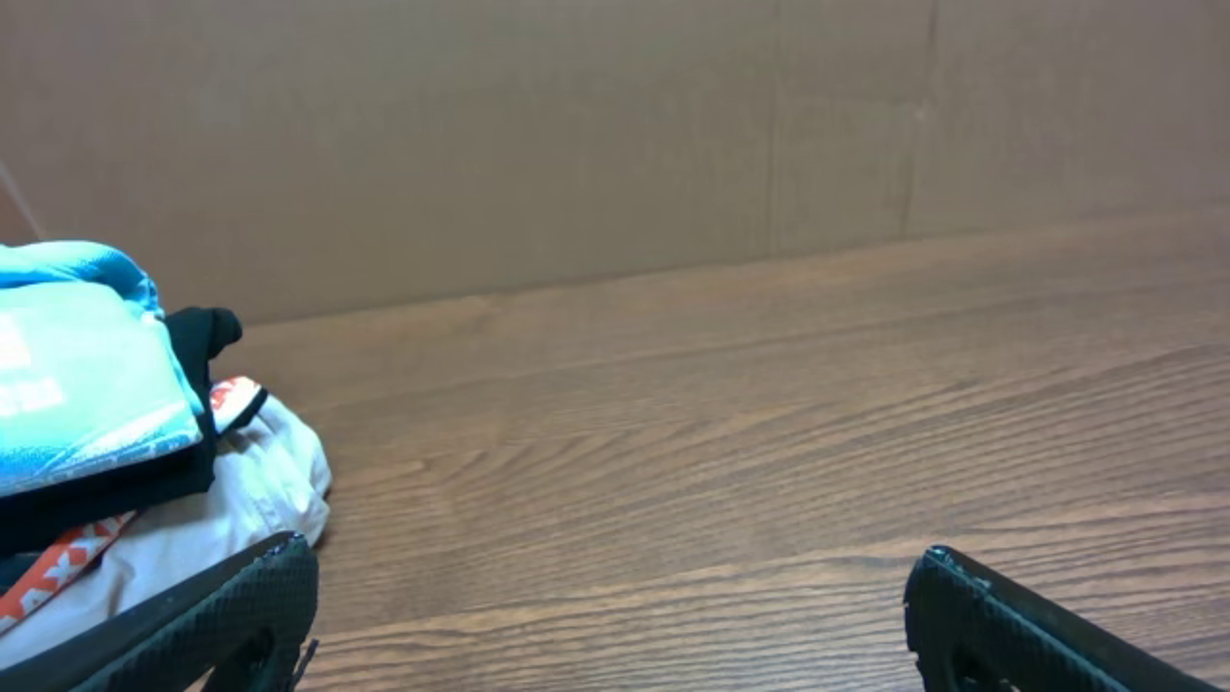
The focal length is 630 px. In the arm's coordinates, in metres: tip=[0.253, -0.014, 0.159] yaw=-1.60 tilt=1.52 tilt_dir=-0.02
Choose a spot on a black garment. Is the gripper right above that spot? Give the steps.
Black garment: at (41, 512)
Spot straight below the gripper: below the image
Error right in the image ≈ -0.222 m
Error up in the image ≈ 0.105 m
Image right, in the arm's axes = (cos(yaw), sin(yaw)) = (cos(-1.60), sin(-1.60)) = (-0.029, -1.000)
Image up, in the arm's axes = (-sin(yaw), cos(yaw)) = (1.000, -0.029)
Move = error right * image right + error up * image up = -0.222 * (-0.029, -1.000) + 0.105 * (1.000, -0.029) = (0.111, 0.219) m
Goal = tip + move = (0.253, -0.014) + (0.111, 0.219) = (0.364, 0.205) m
Length of the move = sqrt(0.111^2 + 0.219^2) = 0.246 m
Lined up (within 0.02 m)? 0.246 >= 0.02, so no
